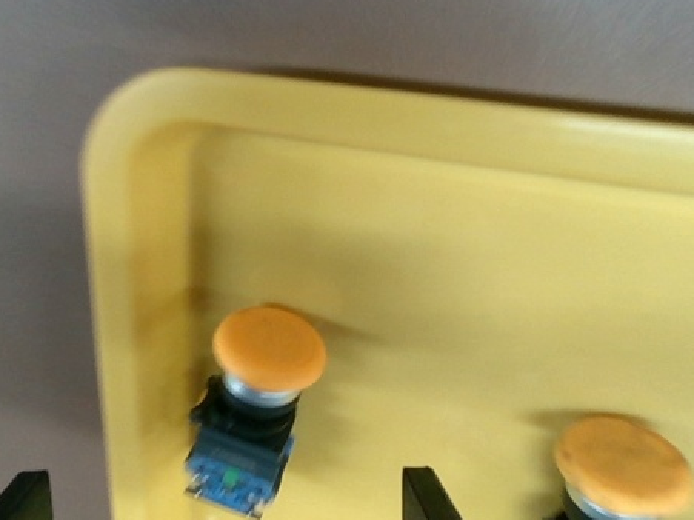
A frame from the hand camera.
How far is the yellow tray at <507, 271> from me, looking through this camera? I need it in millimeters. Answer: 195
Identify whether the orange-yellow button at <265, 345> is left or right of the gripper in the image. Answer: right
Is the gripper more to the left than the yellow tray at <507, 271> is? Return a boolean. Answer: true
How far is the orange-yellow button at <265, 345> in front of your fingers, counting only the direction they point? I need it in millimeters. Answer: 51
